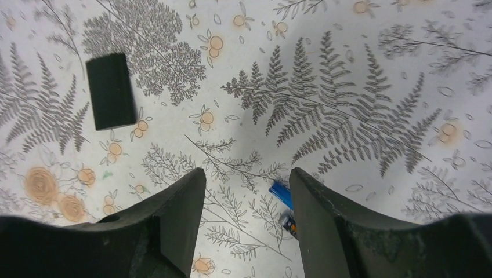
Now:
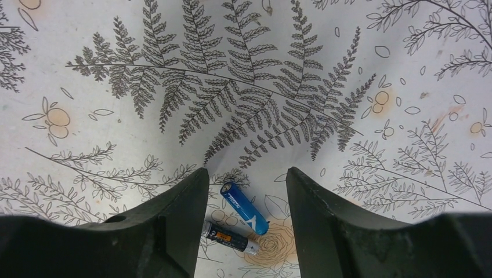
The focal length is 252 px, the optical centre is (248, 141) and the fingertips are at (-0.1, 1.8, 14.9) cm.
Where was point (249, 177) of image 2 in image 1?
[325, 182]
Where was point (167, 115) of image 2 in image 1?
[272, 124]
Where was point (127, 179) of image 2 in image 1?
[236, 167]
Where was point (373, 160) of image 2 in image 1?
[443, 187]
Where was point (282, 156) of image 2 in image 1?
[354, 168]
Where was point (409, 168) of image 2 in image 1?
[487, 204]
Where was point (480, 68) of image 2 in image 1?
out of view
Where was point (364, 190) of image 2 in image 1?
[435, 217]
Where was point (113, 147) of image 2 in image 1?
[233, 142]
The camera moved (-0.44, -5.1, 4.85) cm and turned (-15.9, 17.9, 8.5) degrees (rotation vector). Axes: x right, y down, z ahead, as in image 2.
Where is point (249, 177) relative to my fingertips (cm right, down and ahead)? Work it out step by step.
In image 1: (325, 182)
Lens distortion: small
Without the rotation = (325, 182) rotated by (15.9, -17.9, -8.5) degrees = (244, 105)
Parallax in y = 105 - 177 = -72 px
Pixels from centre = 105 - 141 = -36 px
Depth = (focal length * move down - pixels from centre * move ahead) / parallax = (252 * (-5.1) - (-36) * 4.85) / (-72) = (-1285.2 - (-174.6)) / (-72) = -1110.6 / (-72) = 15.4 cm
Right of the camera = (x - centre x) * depth / focal length = (249 - 248) * 15.4 / 252 = 0.1 cm
Down from the camera = (y - centre y) * depth / focal length = (177 - 141) * 15.4 / 252 = 2.2 cm
Offset = (right, down, depth) - fingertips = (0.1, 2.2, 15.4) - (-0.1, 1.8, 14.9) = (0.2, 0.4, 0.5) cm
Would the fingertips close on that exact spot? yes
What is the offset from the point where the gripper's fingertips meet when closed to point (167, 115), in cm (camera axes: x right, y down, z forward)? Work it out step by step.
In image 1: (272, 124)
Lens distortion: small
Without the rotation = (272, 124) rotated by (15.9, -17.9, -8.5) degrees = (182, 51)
Parallax in y = 51 - 115 = -64 px
Pixels from centre = 51 - 141 = -90 px
Depth = (focal length * move down - pixels from centre * move ahead) / parallax = (252 * (-5.1) - (-90) * 4.85) / (-64) = (-1285.2 - (-436.5)) / (-64) = -848.7 / (-64) = 13.3 cm
Right of the camera = (x - centre x) * depth / focal length = (167 - 248) * 13.3 / 252 = -4.3 cm
Down from the camera = (y - centre y) * depth / focal length = (115 - 141) * 13.3 / 252 = -1.4 cm
Offset = (right, down, depth) - fingertips = (-4.3, -1.4, 13.3) - (-0.1, 1.8, 14.9) = (-4.2, -3.2, -1.6) cm
Would the fingertips close on that exact spot? no
